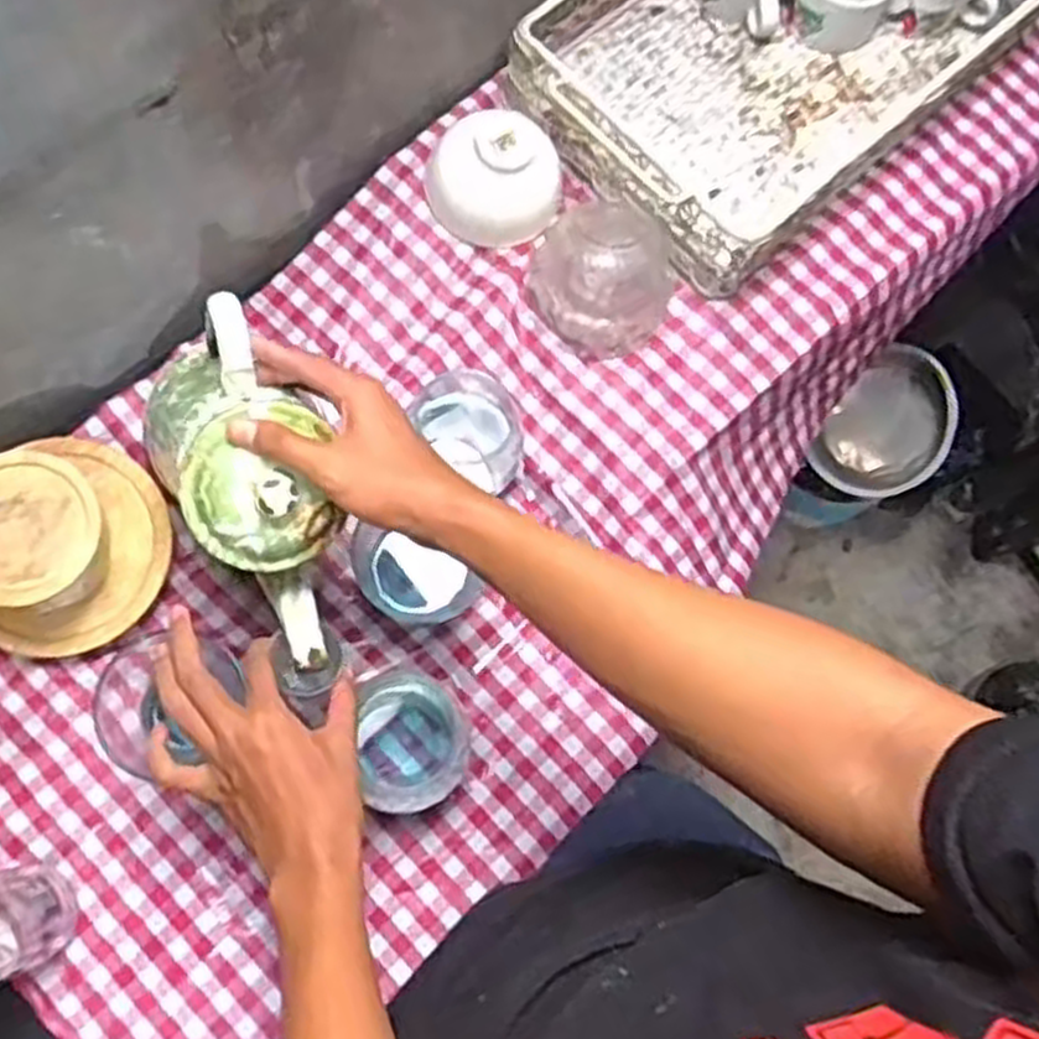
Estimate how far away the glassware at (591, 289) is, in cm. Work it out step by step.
Endpoints: (601, 198), (601, 360)
Actual span ≈ 12.4 cm
Span in pixels = 360 − 198 = 162 px
Focal length ≈ 990 px
Distance from the camera = focal length × actual span ÷ span in pixels = 990 × 12.4 ÷ 162 = 75.8 cm
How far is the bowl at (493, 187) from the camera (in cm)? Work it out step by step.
Endpoints: (494, 108), (494, 249)
Actual span ≈ 11.1 cm
Span in pixels = 249 − 108 = 141 px
Distance from the camera = focal length × actual span ÷ span in pixels = 990 × 11.1 ÷ 141 = 77.9 cm
